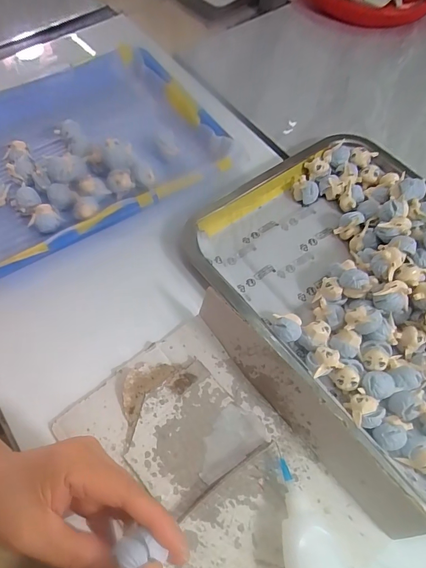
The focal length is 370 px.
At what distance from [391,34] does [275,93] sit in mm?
224

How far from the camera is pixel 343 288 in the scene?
351mm

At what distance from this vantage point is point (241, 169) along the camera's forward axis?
0.446 m

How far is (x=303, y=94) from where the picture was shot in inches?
21.36

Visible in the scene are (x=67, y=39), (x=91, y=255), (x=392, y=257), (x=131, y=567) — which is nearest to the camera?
(x=131, y=567)

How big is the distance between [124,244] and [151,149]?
13.1cm

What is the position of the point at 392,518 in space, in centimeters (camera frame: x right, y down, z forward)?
(12.9, 17.1, 25.4)

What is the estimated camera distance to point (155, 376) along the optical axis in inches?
12.28

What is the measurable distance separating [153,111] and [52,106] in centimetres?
12.3

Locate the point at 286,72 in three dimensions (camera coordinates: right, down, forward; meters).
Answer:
(0.094, -0.281, 0.574)

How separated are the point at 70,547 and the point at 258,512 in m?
0.149

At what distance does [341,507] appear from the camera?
268 mm

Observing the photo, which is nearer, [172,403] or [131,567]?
[131,567]

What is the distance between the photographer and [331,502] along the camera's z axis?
0.269 metres

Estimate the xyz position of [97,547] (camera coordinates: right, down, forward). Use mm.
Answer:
(-65, 148, 179)

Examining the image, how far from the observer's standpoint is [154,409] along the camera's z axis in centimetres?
29.6

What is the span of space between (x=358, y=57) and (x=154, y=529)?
2.104 feet

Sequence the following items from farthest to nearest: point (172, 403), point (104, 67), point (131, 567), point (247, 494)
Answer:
point (104, 67) → point (172, 403) → point (247, 494) → point (131, 567)

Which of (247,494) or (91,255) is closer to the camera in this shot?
(247,494)

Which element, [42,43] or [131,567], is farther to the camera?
[42,43]

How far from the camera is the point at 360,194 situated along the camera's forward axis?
0.447 metres

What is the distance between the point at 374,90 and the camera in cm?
56.1

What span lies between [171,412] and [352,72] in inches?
20.47
